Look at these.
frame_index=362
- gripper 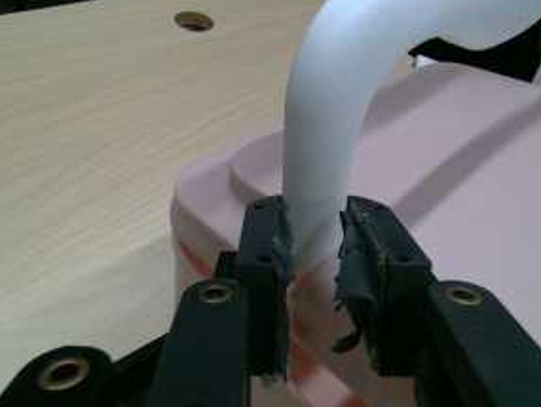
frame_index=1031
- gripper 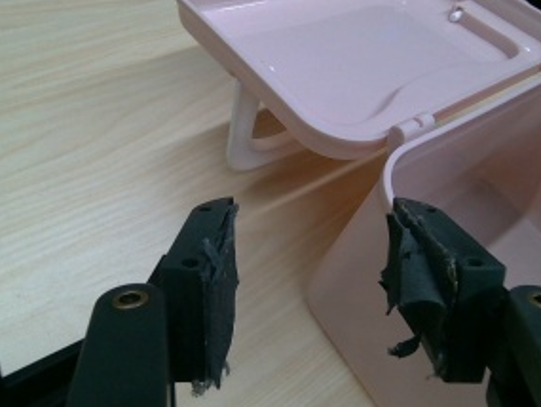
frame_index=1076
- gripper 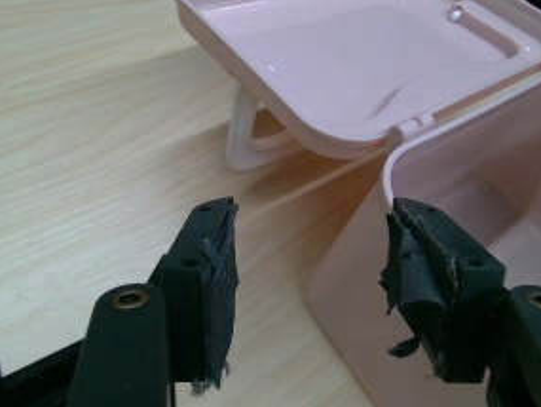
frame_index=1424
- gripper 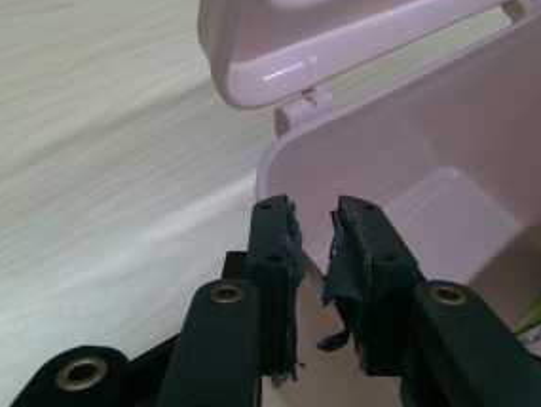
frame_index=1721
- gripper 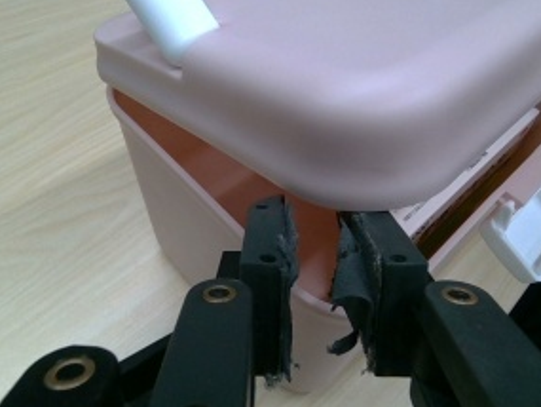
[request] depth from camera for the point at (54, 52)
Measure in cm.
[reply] 40.7 centimetres
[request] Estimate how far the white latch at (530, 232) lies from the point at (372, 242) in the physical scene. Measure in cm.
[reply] 12.9 centimetres
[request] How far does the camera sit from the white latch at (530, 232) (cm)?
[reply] 17.4 centimetres
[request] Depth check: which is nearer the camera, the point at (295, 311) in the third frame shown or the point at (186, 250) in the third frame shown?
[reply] the point at (186, 250) in the third frame shown
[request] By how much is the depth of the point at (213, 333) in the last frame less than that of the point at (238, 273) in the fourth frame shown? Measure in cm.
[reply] 2.8 centimetres
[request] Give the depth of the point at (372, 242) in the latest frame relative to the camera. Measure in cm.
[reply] 8.4 centimetres
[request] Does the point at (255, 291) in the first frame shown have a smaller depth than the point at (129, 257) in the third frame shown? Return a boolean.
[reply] true
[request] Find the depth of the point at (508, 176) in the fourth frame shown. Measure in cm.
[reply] 27.5 centimetres
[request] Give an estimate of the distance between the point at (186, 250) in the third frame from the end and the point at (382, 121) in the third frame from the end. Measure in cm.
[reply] 14.0 centimetres
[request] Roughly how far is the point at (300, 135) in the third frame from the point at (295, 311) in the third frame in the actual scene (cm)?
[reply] 11.8 centimetres
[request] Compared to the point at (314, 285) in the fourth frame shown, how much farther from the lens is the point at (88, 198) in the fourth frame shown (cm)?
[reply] 14.8 centimetres
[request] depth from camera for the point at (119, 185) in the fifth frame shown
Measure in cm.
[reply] 31.1 centimetres
